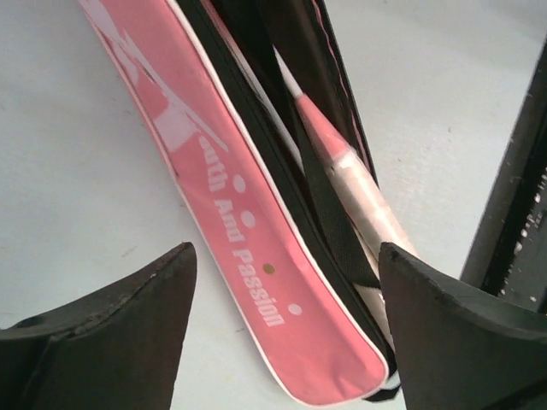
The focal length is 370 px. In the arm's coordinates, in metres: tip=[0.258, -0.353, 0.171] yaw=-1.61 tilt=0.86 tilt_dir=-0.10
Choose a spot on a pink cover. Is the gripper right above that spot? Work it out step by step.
Pink cover: at (323, 359)
Going straight down, the gripper lands at: (280, 233)
Gap right in the picture ≈ 0.036 m
Gap up in the picture ≈ -0.102 m
Picture right, in the arm's axes = (cos(yaw), sin(yaw)) = (cos(-1.61), sin(-1.61)) = (-0.039, -0.999)
Picture up, in the arm's axes = (-sin(yaw), cos(yaw)) = (0.999, -0.039)
Move = gap right · picture right + gap up · picture up = 0.036 · (-0.039, -0.999) + (-0.102) · (0.999, -0.039) = (-0.103, -0.032) m
Goal = tip + move = (0.258, -0.353) + (-0.103, -0.032) = (0.155, -0.385) m
Length of the move = √((-0.103)² + (-0.032)²) = 0.108 m
Lined up (within 0.02 m)? 0.108 ≥ 0.02, so no
